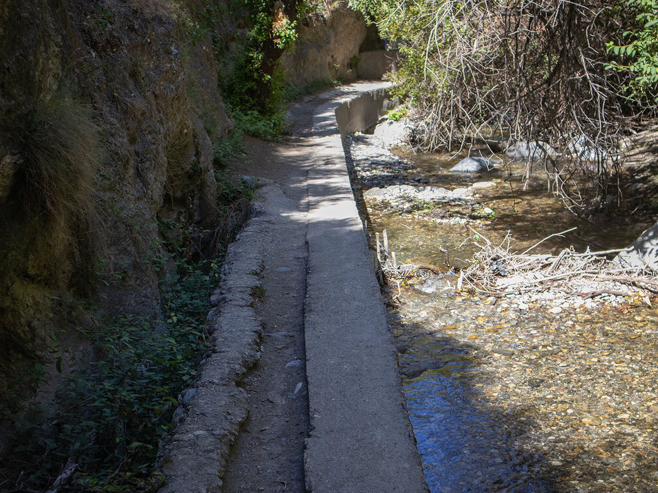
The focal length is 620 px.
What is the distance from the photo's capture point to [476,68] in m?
5.65

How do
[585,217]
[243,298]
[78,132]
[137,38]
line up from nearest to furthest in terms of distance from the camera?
[78,132]
[243,298]
[137,38]
[585,217]

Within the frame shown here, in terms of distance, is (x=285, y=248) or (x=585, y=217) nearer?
(x=285, y=248)

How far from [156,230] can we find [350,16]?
17815mm

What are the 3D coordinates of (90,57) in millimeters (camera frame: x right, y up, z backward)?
(-1793, 1427, -4799)

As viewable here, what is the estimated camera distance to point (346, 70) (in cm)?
2231

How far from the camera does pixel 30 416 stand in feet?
10.7

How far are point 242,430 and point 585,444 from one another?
2157 millimetres

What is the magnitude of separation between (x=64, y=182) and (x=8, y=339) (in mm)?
880

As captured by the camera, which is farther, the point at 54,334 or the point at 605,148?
the point at 605,148

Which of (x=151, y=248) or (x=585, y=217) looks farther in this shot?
(x=585, y=217)

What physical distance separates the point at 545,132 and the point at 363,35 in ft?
59.2

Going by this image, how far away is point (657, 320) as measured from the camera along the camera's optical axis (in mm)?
5405

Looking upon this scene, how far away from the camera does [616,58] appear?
6336mm

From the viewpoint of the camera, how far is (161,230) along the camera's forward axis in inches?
229

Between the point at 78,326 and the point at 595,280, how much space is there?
4.67 meters

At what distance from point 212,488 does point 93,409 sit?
1045 millimetres

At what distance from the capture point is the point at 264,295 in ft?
16.4

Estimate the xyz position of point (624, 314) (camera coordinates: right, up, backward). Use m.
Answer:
(2.70, -0.62, -5.54)

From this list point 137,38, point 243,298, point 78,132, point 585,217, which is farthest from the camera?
point 585,217

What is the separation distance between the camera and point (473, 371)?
4.80 metres

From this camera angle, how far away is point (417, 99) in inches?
494

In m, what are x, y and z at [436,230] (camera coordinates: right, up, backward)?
(1.43, 0.22, -8.18)
